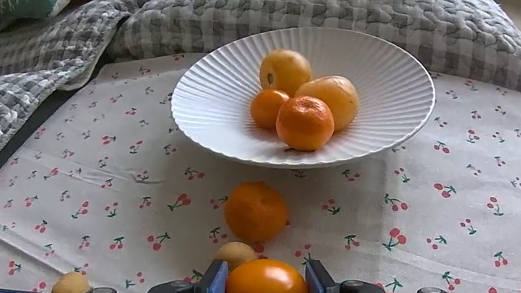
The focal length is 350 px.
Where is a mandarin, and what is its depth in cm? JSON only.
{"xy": [256, 211], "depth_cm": 20.6}
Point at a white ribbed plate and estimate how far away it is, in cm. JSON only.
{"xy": [388, 78], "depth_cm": 28.6}
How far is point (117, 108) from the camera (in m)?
0.358
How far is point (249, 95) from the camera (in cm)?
31.4
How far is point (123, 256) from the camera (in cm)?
22.5
